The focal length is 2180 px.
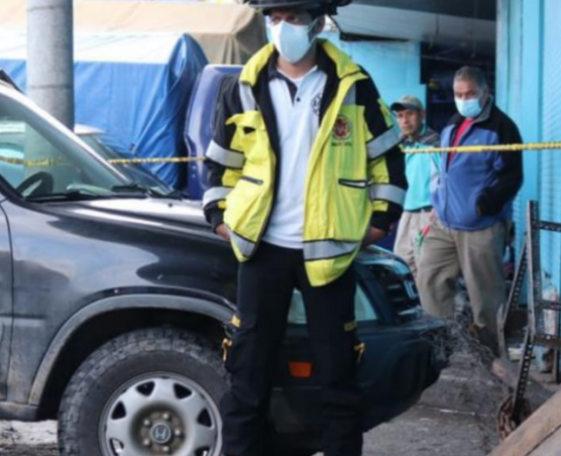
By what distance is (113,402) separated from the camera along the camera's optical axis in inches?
352

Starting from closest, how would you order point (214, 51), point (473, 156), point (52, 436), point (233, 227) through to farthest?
point (233, 227), point (52, 436), point (473, 156), point (214, 51)

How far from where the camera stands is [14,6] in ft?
98.0

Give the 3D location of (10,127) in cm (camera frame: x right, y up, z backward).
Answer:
(-126, 47, -1016)

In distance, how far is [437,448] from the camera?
37.8ft

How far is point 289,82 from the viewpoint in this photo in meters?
8.95

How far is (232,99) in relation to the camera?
895cm

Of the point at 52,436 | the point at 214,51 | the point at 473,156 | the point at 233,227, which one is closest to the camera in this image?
the point at 233,227

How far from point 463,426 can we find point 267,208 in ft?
13.7

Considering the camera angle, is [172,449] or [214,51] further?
[214,51]

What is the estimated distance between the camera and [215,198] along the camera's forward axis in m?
8.93

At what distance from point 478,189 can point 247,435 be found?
6.11 metres

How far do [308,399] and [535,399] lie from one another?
3.59 meters

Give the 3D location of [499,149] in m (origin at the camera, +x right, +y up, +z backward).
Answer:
(1.45, 0.52, -14.35)

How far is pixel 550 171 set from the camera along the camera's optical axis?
1542 cm

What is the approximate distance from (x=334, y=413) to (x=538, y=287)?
0.96 m

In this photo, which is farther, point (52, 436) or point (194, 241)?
point (52, 436)

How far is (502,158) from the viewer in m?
14.4

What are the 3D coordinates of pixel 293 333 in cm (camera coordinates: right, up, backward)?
(5, -44, -909)

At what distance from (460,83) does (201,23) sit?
48.8 ft

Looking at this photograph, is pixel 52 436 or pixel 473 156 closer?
pixel 52 436

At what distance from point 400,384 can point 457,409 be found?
4294 millimetres

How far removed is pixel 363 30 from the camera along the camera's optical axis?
3844 centimetres
